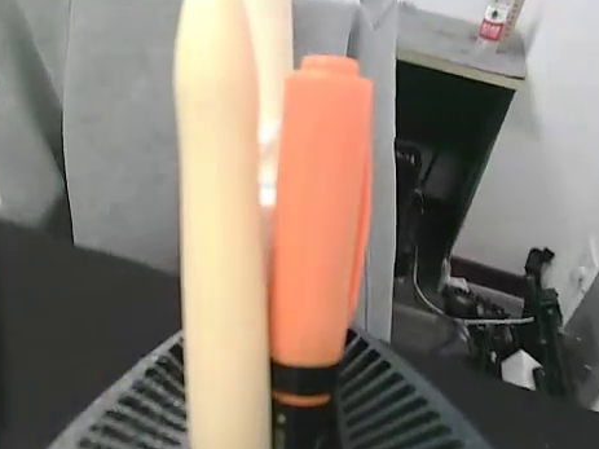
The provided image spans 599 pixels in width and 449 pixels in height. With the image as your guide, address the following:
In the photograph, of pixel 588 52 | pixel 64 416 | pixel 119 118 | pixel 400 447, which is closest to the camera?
pixel 400 447

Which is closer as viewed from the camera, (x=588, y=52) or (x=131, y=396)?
(x=131, y=396)

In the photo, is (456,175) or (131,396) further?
(456,175)

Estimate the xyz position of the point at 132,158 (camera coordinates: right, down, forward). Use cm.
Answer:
(-16.4, -6.5, 58.4)

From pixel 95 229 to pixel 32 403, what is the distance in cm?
29.0

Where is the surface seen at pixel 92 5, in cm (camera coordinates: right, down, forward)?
(-18.5, -19.6, 53.5)

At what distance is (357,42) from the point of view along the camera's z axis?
0.543 m

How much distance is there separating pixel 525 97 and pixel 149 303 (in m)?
1.324

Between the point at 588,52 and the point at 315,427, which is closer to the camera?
the point at 315,427

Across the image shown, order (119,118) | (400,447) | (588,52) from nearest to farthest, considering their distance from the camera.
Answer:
1. (400,447)
2. (119,118)
3. (588,52)

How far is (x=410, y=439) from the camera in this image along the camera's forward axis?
87mm

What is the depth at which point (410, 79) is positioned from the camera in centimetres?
153.2

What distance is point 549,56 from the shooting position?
143.9 centimetres

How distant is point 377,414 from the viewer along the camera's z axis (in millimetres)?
92

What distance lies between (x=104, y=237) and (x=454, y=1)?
1.284 m

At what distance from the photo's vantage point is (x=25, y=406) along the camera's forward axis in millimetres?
358

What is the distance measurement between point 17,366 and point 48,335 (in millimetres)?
29

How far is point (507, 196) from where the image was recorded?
161.3 cm

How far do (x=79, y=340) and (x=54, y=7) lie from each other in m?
0.330

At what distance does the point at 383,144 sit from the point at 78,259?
11.90 inches

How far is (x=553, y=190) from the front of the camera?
1545 millimetres

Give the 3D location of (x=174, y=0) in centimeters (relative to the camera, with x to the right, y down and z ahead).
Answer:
(-11.0, -19.6, 52.0)

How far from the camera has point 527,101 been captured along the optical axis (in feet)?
4.910
